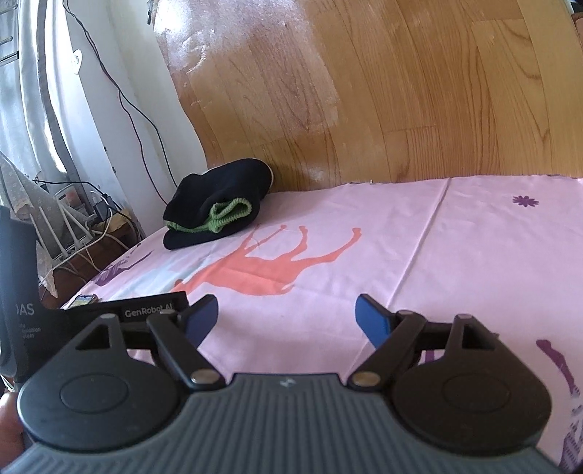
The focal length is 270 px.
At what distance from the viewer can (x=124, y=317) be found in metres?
0.153

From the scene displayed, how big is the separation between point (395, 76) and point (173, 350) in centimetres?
39.0

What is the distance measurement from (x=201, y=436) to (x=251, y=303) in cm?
19.3

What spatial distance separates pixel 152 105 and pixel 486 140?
72.5 centimetres

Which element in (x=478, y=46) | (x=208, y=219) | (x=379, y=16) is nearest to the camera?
(x=478, y=46)

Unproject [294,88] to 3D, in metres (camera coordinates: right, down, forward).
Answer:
(0.023, -0.237, 0.398)

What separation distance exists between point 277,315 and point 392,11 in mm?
389

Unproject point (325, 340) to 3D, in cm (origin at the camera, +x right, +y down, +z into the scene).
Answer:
(2.9, 6.7, 16.6)

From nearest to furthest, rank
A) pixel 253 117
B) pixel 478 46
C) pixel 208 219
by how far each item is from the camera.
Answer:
pixel 478 46 → pixel 208 219 → pixel 253 117

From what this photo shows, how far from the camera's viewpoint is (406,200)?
30.5cm

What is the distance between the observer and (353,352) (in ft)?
0.490

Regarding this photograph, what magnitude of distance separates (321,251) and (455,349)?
20.7 cm

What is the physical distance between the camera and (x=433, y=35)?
239 millimetres

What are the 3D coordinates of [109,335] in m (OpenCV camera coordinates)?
(-0.052, 0.030, 0.067)

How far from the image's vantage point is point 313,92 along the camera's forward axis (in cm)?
38.6

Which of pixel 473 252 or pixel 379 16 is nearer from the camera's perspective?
pixel 473 252

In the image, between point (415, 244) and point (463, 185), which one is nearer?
point (415, 244)

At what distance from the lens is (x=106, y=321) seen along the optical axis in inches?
2.93

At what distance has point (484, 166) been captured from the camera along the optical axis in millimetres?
291

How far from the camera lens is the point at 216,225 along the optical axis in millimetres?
376

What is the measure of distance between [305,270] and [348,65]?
0.298 metres

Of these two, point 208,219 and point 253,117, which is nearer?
point 208,219

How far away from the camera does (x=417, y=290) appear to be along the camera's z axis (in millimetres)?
174
